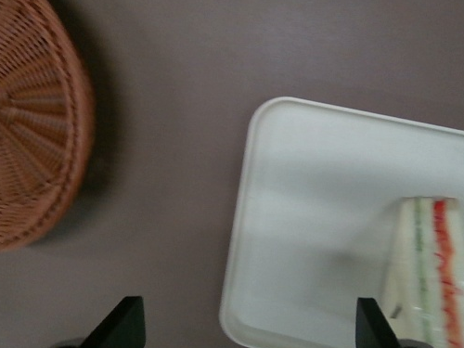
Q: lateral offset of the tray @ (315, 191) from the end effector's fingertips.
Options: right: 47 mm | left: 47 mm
right: 47 mm
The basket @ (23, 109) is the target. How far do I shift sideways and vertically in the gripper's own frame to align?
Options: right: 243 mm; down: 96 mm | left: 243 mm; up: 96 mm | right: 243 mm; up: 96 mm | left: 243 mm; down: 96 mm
left: 243 mm; up: 96 mm
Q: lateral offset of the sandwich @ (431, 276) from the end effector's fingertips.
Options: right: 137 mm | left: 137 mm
right: 137 mm
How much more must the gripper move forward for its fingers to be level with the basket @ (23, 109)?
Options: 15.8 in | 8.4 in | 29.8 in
8.4 in
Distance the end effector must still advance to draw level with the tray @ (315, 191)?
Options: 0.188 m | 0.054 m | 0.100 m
0.188 m
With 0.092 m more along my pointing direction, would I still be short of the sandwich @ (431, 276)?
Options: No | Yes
Yes
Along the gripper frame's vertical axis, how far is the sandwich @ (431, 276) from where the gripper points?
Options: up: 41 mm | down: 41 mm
down: 41 mm
